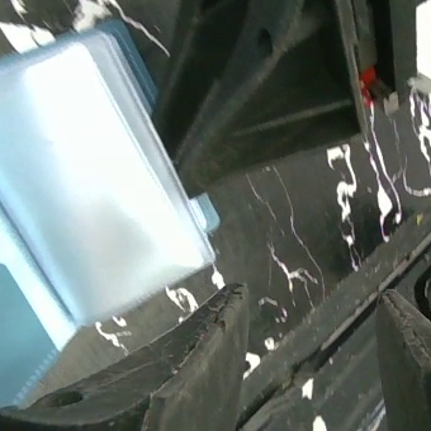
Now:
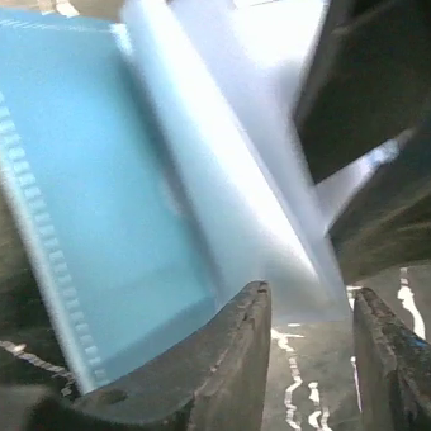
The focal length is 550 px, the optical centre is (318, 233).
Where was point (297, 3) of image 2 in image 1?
[80, 46]
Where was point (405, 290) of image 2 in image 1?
[216, 275]
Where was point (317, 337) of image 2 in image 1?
[145, 330]
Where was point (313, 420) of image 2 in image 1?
hidden
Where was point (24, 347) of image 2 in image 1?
out of view
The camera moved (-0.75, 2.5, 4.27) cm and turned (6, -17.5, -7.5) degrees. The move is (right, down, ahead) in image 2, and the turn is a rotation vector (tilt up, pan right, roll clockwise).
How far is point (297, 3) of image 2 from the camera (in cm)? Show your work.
Same point in image 1: (80, 46)
Lens distortion: small
Corrected for the turn = (80, 46) rotated by (-6, 17.5, 7.5) degrees = (284, 103)
Parallax in y = 103 - 3 = 100 px
Pixels from centre = 103 - 233 = -130 px
Depth = (focal length × move down - pixels from centre × move ahead) / parallax = (550 × 2.5 - (-130) × 4.27) / 100 = (1375 - (-555.1)) / 100 = 1930.1 / 100 = 19.3 cm
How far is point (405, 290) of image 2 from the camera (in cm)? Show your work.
Same point in image 1: (216, 275)
Lens distortion: small
Corrected for the turn = (216, 275) rotated by (-6, 17.5, 7.5) degrees = (376, 330)
Parallax in y = 330 - 290 = 40 px
Pixels from centre = 330 - 233 = 97 px
Depth = (focal length × move down - pixels from centre × move ahead) / parallax = (550 × 2.5 - 97 × 4.27) / 40 = (1375 - 414.19) / 40 = 960.81 / 40 = 24.0 cm
